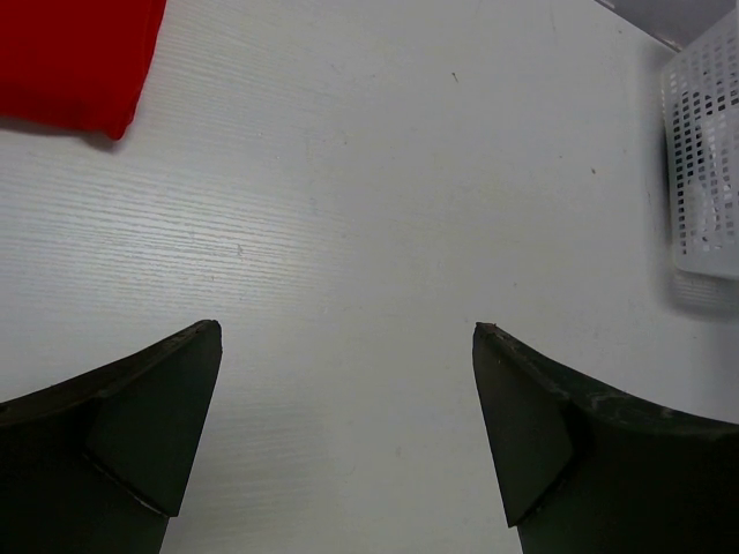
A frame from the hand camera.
Relative to the camera, the spot at pixel 186,42 sits at a depth of 12 in.
Along the optical axis, the spot at pixel 148,46 lies beyond the spot at pixel 95,388 by 7 in.
The distance between the lens and the spot at pixel 214,73 is 12 in.
Relative to the camera, the spot at pixel 256,466 sits at a depth of 12 in.
The spot at pixel 111,343 is farther from the camera than the spot at pixel 584,521 by 7 in.
